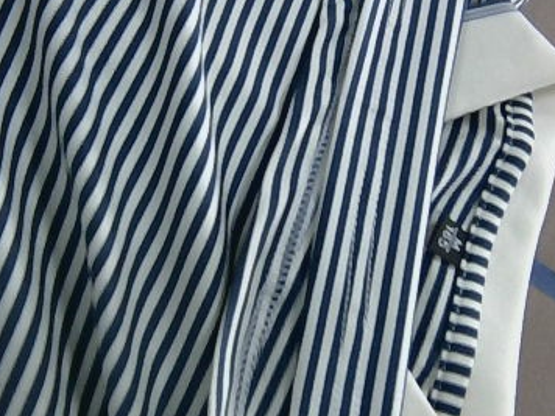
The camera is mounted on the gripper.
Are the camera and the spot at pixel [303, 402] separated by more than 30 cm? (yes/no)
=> no
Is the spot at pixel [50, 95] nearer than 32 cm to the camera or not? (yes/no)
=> yes
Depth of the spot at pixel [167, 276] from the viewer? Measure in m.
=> about 0.211 m
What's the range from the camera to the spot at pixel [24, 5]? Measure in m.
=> about 0.213 m
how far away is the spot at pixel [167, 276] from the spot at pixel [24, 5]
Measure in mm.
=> about 92 mm
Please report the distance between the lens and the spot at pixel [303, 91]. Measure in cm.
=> about 23.4 cm
